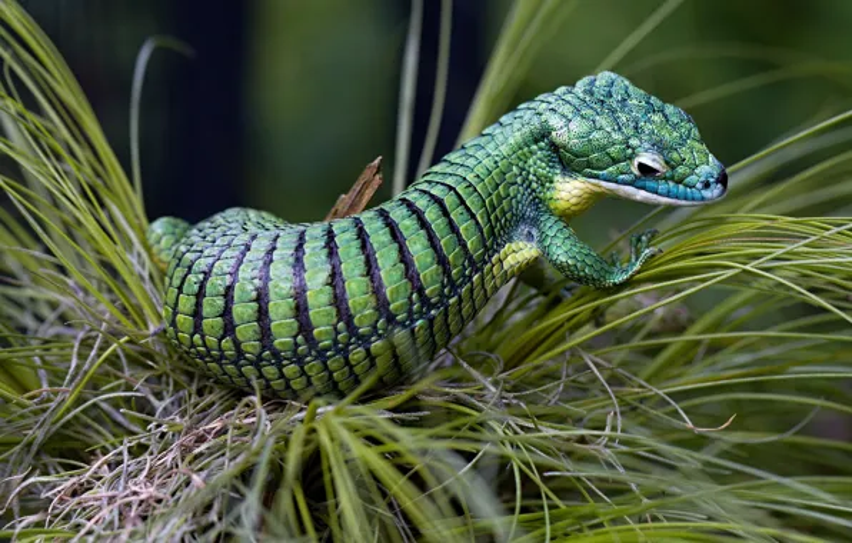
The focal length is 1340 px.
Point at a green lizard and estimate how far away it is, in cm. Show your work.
Position in the image: (423, 245)
Endpoints: (179, 343), (698, 133)
Span in the image = sqrt((698 - 179)^2 + (343 - 133)^2) = 560 px
True span ≈ 7.8 cm
Depth = focal length * true span / span in the image = 1340 * 7.8 / 560 = 18.7 cm
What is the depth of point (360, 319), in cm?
18.0
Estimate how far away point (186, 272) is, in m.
0.185
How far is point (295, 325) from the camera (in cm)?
17.9
